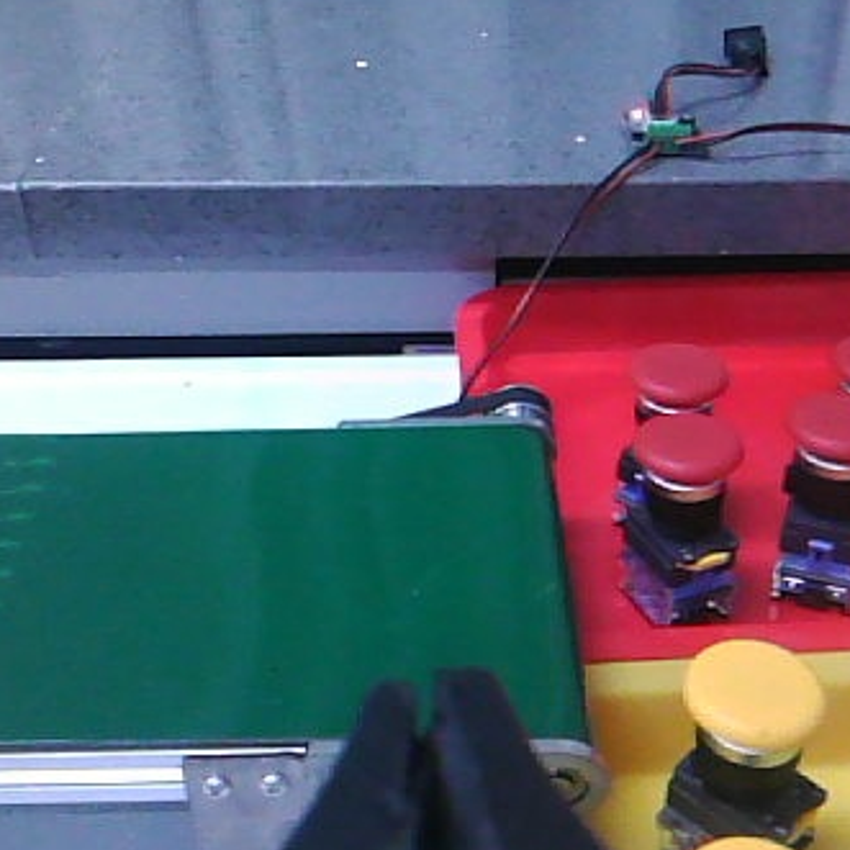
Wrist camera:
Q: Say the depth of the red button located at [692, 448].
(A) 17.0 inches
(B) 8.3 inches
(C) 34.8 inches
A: A
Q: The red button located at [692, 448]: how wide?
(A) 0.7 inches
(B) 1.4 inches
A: B
